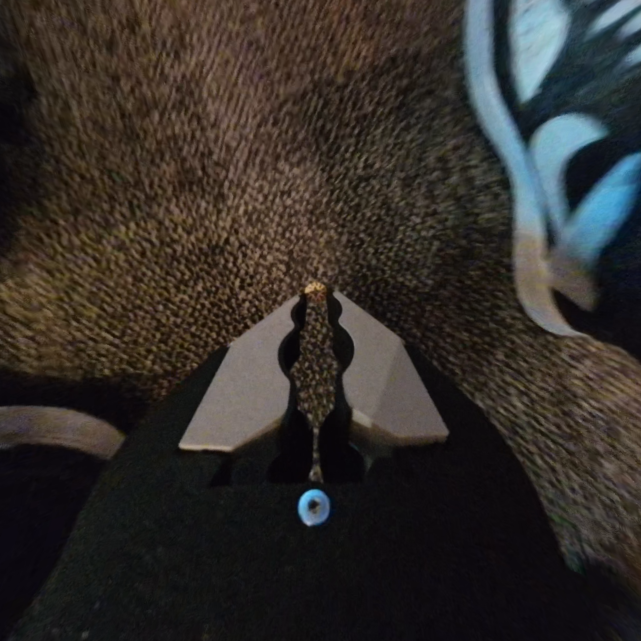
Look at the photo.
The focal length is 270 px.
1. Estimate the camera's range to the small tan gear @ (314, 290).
14.7 centimeters
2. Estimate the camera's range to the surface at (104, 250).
22.5 centimeters
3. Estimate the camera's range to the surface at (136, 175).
22.8 centimeters
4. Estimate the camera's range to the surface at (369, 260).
22.9 centimeters
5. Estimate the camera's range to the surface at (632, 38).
12.8 centimeters
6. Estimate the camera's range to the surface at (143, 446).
6.4 centimeters
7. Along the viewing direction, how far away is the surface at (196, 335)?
22.7 centimeters
